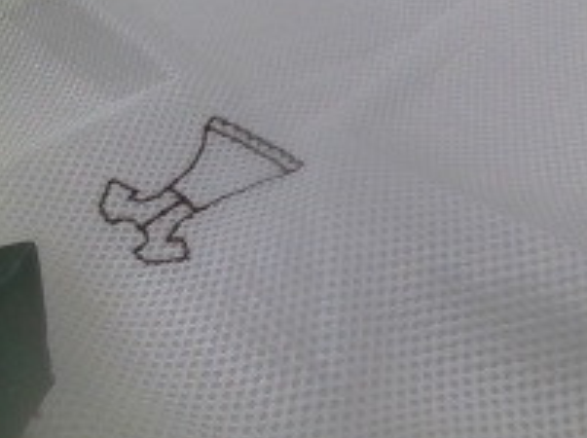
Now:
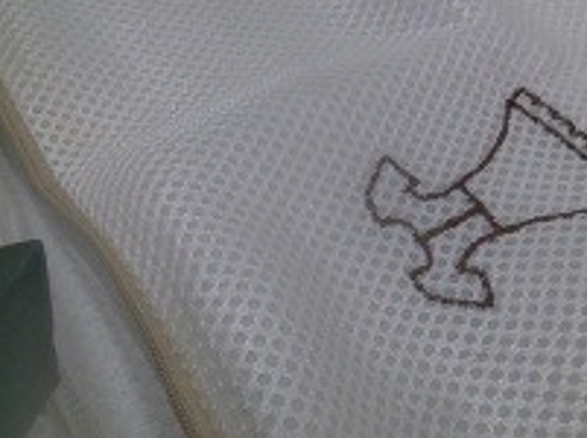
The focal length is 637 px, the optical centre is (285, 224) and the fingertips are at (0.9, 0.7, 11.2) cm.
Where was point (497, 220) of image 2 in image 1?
[194, 204]
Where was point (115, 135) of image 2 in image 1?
out of view
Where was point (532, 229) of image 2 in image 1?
[217, 204]
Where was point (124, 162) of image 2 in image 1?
out of view
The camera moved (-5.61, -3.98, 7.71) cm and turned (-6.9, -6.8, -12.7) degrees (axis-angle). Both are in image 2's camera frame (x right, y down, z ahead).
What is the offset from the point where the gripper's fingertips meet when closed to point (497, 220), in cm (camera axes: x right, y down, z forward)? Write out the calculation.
Same point in image 1: (194, 204)
Lens distortion: small
Corrected for the turn = (194, 204) rotated by (6.9, 6.8, 12.7) degrees = (284, 116)
Parallax in x = 284 - 497 = -213 px
Pixels from centre = 284 - 285 = -1 px
Depth = (focal length × move right - pixels from centre × move ahead) / parallax = (637 × (-5.61) - (-1) × 7.71) / (-213) = (-3573.57 - (-7.71)) / (-213) = -3565.86 / (-213) = 16.7 cm
Right of the camera = (x - centre x) × depth / focal length = (497 - 285) × 16.7 / 637 = 5.6 cm
Down from the camera = (y - centre y) × depth / focal length = (220 - 224) × 16.7 / 637 = -0.1 cm
Offset = (right, down, depth) - fingertips = (5.6, -0.1, 16.7) - (0.9, 0.7, 11.2) = (4.7, -0.8, 5.5) cm
Between the fingers? no
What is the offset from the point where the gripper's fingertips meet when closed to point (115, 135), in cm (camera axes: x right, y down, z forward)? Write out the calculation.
Same point in image 1: out of view, so can't triangulate
Depth by eye ≈ 17.7 cm
Right of the camera = (x - centre x) × depth / focal length = (115 - 285) × 17.7 / 637 = -4.7 cm
Down from the camera = (y - centre y) × depth / focal length = (135 - 224) × 17.7 / 637 = -2.5 cm
Offset = (right, down, depth) - fingertips = (-4.7, -2.5, 17.7) - (0.9, 0.7, 11.2) = (-5.6, -3.2, 6.5) cm
Between the fingers? no
